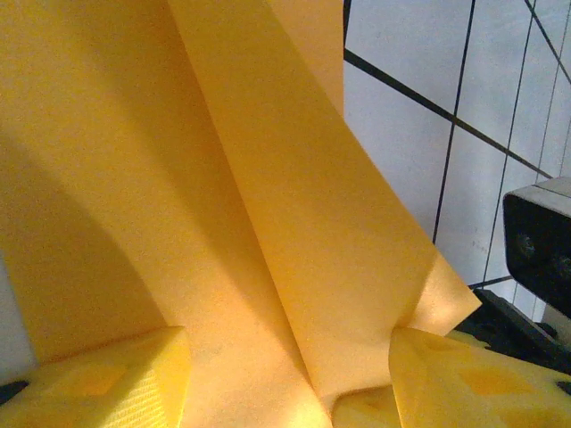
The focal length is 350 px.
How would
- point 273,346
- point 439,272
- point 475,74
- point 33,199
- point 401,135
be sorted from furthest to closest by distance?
point 475,74, point 401,135, point 273,346, point 439,272, point 33,199

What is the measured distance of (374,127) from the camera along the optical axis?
0.142 meters

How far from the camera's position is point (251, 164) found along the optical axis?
0.266 feet

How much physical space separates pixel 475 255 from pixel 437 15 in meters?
0.159

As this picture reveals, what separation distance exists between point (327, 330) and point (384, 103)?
0.093m

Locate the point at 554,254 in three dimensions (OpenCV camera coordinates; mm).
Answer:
(97, 14, 125)

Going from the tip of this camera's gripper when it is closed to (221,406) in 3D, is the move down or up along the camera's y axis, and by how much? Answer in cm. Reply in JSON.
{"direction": "down", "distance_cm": 2.4}

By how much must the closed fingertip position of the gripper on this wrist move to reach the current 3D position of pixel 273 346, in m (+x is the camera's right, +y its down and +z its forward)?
(-0.005, 0.009, 0.023)

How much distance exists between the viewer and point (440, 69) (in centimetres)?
17.2

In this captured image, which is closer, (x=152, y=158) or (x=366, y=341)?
(x=152, y=158)

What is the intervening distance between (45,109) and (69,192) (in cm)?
1.7

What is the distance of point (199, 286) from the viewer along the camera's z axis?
96 millimetres

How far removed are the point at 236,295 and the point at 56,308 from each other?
46 millimetres

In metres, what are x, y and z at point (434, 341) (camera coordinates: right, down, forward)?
(0.035, 0.029, 0.080)

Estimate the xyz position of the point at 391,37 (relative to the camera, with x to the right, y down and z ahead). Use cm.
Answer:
(4.3, -7.2, 14.1)

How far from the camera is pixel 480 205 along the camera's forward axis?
237 millimetres

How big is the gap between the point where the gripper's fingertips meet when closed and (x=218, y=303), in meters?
0.023

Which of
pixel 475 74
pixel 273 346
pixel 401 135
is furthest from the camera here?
pixel 475 74

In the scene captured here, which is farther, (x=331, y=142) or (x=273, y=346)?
(x=273, y=346)

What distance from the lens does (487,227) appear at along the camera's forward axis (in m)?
0.254

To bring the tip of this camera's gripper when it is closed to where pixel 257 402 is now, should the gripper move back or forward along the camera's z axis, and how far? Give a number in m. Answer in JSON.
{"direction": "forward", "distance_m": 0.022}

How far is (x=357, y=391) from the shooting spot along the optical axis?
129mm

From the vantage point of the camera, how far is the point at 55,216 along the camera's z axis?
0.072 m

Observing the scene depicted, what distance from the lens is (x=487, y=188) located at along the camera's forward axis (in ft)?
0.794

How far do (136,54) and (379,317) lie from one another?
0.301 feet

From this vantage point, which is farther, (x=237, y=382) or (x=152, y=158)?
(x=237, y=382)
